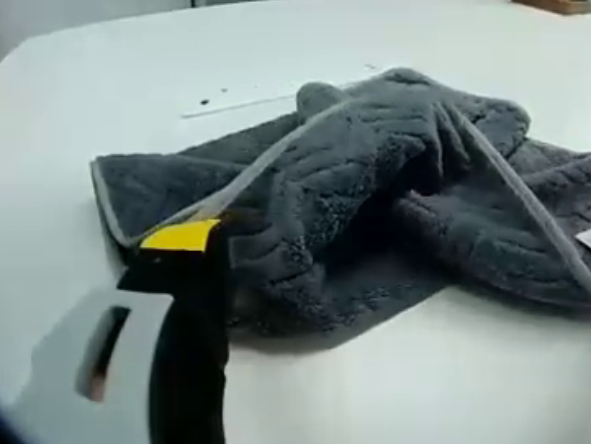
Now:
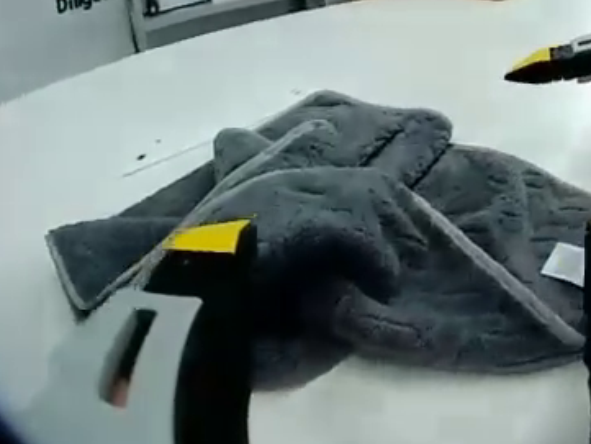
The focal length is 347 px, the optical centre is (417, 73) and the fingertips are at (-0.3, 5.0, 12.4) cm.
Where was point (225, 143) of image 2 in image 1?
[310, 94]
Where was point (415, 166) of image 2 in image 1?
[496, 150]
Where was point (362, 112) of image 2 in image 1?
[442, 93]
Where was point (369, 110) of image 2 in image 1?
[449, 93]
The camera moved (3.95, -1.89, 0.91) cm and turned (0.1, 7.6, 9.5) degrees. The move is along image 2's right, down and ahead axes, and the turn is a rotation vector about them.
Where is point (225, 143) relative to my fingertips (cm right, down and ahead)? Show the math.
In image 1: (310, 94)
Lens distortion: too large to triangulate
Estimated depth ≈ 24.1 cm
Right of the camera ≈ -15.3 cm
Down from the camera ≈ 5.6 cm
Offset = (right, down, depth) - fingertips = (-15.3, 5.6, 24.1) - (-0.3, 5.0, 12.4) = (-15.0, 0.6, 11.7) cm
Between the fingers? no
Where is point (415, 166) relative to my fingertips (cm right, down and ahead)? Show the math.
In image 1: (496, 150)
Lens distortion: too large to triangulate
Estimated depth ≈ 27.1 cm
Right of the camera ≈ -0.2 cm
Down from the camera ≈ 7.5 cm
Offset = (right, down, depth) - fingertips = (-0.2, 7.5, 27.1) - (-0.3, 5.0, 12.4) = (0.1, 2.5, 14.7) cm
Between the fingers? no
